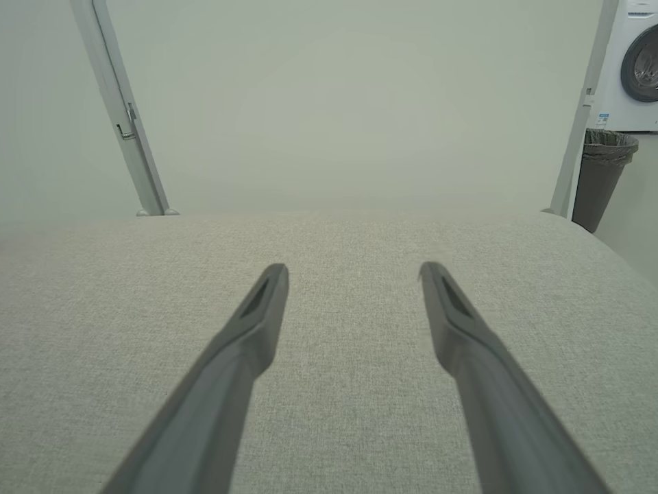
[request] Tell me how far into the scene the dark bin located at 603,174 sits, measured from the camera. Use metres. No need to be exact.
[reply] 0.98 m.
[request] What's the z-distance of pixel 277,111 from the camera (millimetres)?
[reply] 698 mm.
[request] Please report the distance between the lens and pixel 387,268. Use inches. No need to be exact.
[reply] 13 in.
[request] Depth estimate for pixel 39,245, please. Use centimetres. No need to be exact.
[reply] 44 cm.
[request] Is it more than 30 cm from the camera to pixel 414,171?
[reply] Yes.
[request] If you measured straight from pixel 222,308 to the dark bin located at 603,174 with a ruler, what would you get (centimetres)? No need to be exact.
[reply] 119 cm.
